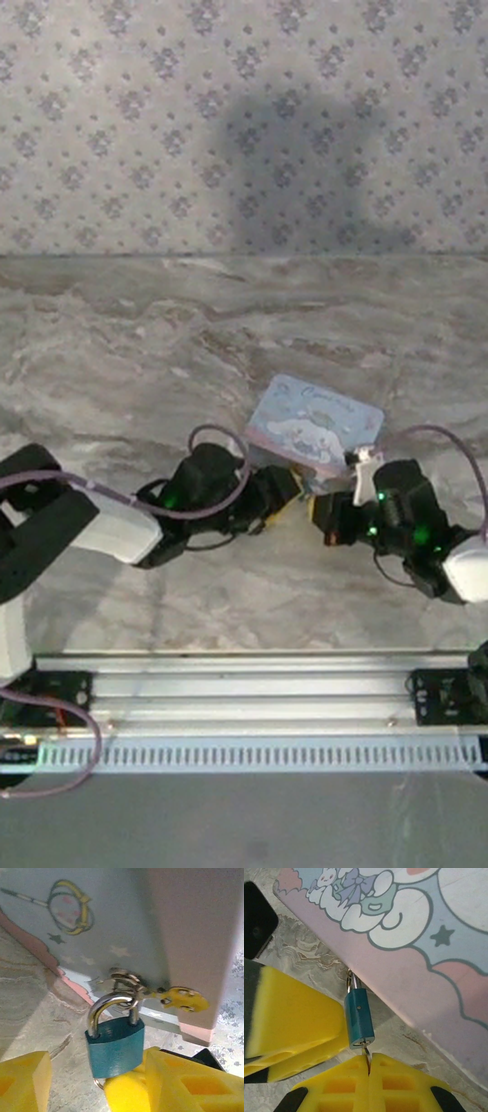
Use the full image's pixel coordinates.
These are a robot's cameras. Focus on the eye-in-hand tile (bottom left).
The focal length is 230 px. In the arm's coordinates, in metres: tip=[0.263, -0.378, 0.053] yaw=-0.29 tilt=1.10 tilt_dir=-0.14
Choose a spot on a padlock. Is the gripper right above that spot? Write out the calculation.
Padlock: at (115, 1046)
Where the gripper would land: (97, 1063)
Gap right in the image ≈ 0.004 m
Gap up in the image ≈ 0.007 m
Image right, in the arm's axes = (cos(yaw), sin(yaw)) = (cos(-0.29), sin(-0.29)) = (0.958, -0.286)
Image up, in the arm's axes = (-sin(yaw), cos(yaw)) = (0.286, 0.958)
Move = gap right * image right + gap up * image up = 0.004 * (0.958, -0.286) + 0.007 * (0.286, 0.958) = (0.006, 0.006) m
Goal = tip + move = (0.263, -0.378) + (0.006, 0.006) = (0.269, -0.372) m
Distance to move = sqrt(0.006^2 + 0.006^2) = 0.008 m
Lined up (within 0.02 m)? 0.008 < 0.02, so yes
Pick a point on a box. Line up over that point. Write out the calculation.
Box: at (80, 888)
Where the gripper would land: (97, 1063)
Gap right in the image ≈ -0.030 m
Gap up in the image ≈ 0.064 m
Image right, in the arm's axes = (cos(yaw), sin(yaw)) = (cos(-0.29), sin(-0.29)) = (0.958, -0.286)
Image up, in the arm's axes = (-sin(yaw), cos(yaw)) = (0.286, 0.958)
Move = gap right * image right + gap up * image up = -0.030 * (0.958, -0.286) + 0.064 * (0.286, 0.958) = (-0.010, 0.070) m
Goal = tip + move = (0.263, -0.378) + (-0.010, 0.070) = (0.253, -0.308) m
Distance to move = sqrt((-0.010)^2 + 0.070^2) = 0.071 m
Lined up before moving (within 0.02 m)? 0.071 >= 0.02, so no
